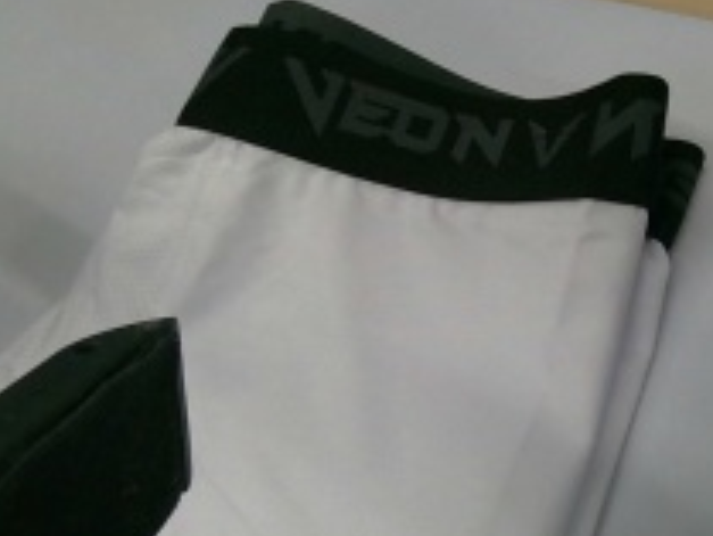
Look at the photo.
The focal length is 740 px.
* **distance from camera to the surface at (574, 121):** 19.1 cm
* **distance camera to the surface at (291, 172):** 21.7 cm
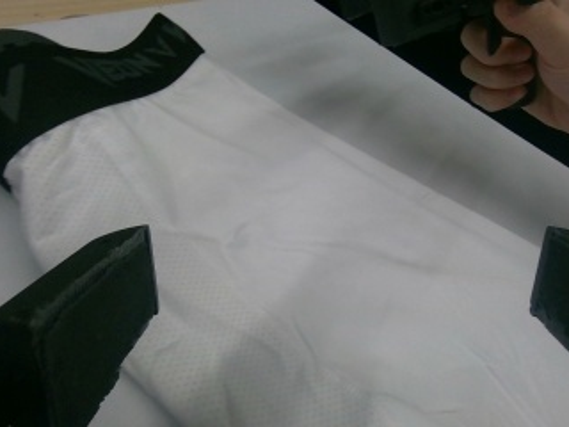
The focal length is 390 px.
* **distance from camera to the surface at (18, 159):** 14.7 cm
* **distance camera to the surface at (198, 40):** 30.9 cm
